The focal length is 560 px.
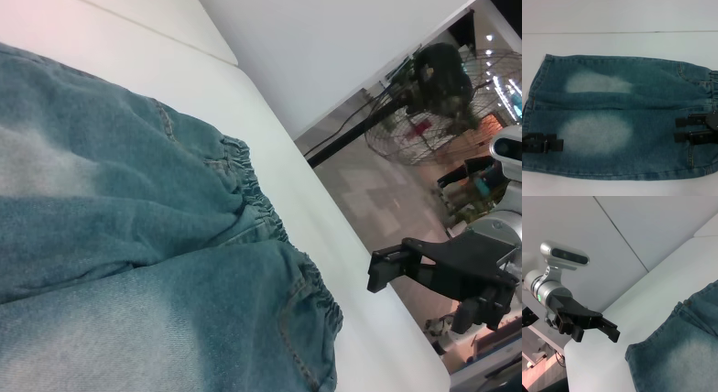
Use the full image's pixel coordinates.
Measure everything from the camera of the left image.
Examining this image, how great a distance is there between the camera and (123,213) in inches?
14.12

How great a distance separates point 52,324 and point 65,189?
11.3 centimetres

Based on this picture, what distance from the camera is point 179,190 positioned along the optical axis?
48.3 cm

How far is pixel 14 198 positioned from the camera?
29.4cm

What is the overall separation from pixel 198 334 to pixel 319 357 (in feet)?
0.56

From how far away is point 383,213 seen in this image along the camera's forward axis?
386.0 centimetres

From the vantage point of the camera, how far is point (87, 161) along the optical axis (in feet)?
1.28

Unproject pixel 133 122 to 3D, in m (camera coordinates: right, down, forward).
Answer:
(-0.103, -0.060, 0.453)

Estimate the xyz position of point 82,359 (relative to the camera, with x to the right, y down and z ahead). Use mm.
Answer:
(-89, 82, 280)

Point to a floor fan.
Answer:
[446,82]

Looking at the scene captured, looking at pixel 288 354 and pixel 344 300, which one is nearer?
pixel 288 354

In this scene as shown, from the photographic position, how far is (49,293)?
270 millimetres

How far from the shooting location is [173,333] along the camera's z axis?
0.35m

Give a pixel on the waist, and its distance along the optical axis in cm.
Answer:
[264, 208], 56.1 cm

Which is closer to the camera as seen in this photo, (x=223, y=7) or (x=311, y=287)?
(x=311, y=287)

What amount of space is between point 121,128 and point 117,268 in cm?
15.1

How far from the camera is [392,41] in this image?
882 millimetres

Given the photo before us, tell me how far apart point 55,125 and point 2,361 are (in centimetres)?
19.4
